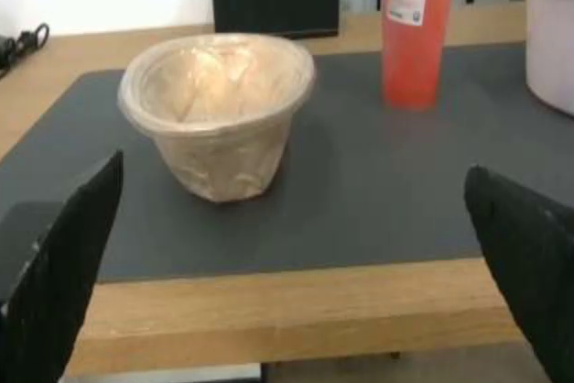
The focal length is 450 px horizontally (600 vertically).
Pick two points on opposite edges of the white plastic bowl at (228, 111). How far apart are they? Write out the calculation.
True size ~ 13.7 cm
Edge pixels: (126, 68), (287, 137)
Size in pixels = sqrt((287 - 126)**2 + (137 - 68)**2) = 175 px
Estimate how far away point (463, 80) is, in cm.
51.5
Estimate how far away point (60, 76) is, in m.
0.636
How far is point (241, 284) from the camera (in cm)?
27.6
